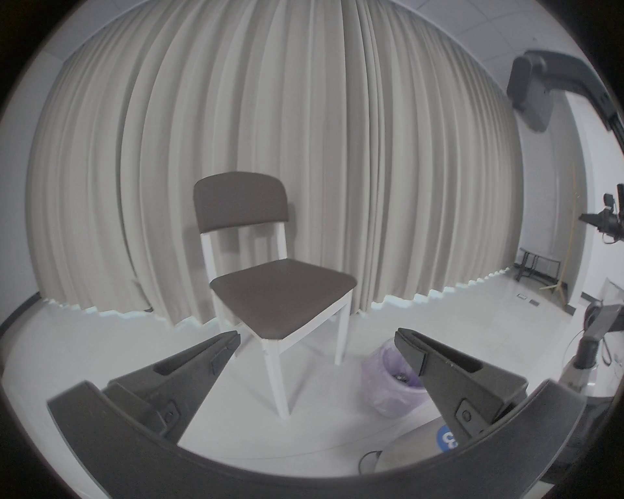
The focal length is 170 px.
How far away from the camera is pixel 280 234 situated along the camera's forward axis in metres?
0.763

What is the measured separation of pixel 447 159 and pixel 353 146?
31.41 inches

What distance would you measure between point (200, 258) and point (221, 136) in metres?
0.608

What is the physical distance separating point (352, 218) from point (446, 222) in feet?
2.724

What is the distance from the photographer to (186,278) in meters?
0.750

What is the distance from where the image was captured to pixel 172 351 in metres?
0.614

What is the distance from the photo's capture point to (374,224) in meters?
0.873

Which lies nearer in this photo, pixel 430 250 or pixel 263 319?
pixel 263 319

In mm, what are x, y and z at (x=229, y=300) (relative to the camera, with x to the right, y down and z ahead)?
(-211, 129, 402)

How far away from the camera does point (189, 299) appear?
791 mm

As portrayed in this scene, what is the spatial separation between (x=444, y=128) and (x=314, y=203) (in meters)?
1.188

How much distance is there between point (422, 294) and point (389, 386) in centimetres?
103.4

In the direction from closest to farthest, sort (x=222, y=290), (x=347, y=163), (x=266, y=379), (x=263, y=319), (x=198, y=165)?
(x=263, y=319) < (x=222, y=290) < (x=266, y=379) < (x=198, y=165) < (x=347, y=163)

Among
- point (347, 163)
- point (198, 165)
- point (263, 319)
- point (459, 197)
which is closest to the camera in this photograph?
point (263, 319)

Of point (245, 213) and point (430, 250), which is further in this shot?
point (430, 250)

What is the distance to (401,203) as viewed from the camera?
944mm

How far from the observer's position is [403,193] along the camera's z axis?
3.071 feet

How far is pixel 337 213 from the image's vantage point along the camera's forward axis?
85.1 centimetres

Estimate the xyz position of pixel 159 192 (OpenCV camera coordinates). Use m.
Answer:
(-0.766, -0.298, 0.648)

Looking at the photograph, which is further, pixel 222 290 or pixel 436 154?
pixel 436 154

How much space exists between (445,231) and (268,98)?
1.460 meters

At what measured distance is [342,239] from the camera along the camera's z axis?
34.15 inches

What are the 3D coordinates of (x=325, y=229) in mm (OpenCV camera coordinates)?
(82, -119, 927)
